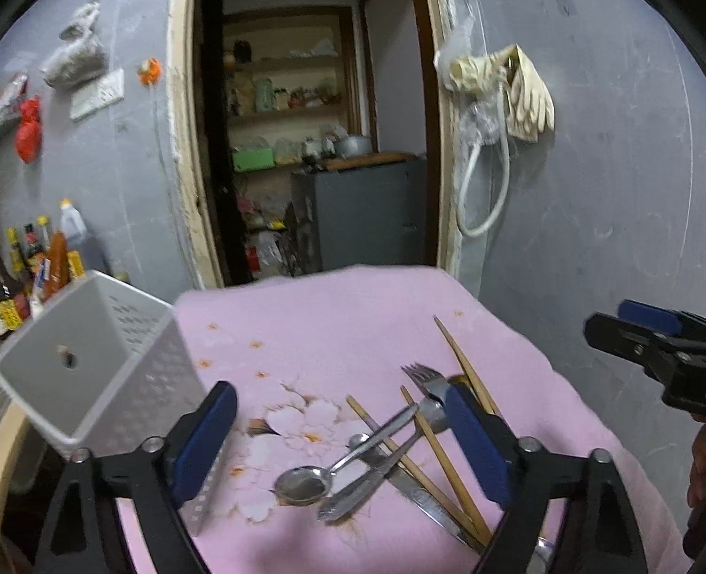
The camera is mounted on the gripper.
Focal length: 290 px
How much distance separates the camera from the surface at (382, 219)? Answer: ~114.8 centimetres.
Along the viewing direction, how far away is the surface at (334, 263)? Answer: ~116.4 centimetres.
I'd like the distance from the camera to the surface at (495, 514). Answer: ~14.4 centimetres.
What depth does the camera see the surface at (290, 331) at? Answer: ~34.8 centimetres.
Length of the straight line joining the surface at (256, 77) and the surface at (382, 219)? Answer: ~140.9 centimetres.
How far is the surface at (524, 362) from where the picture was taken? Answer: ~28.4 centimetres.
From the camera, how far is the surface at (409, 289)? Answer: ~43.7 centimetres.
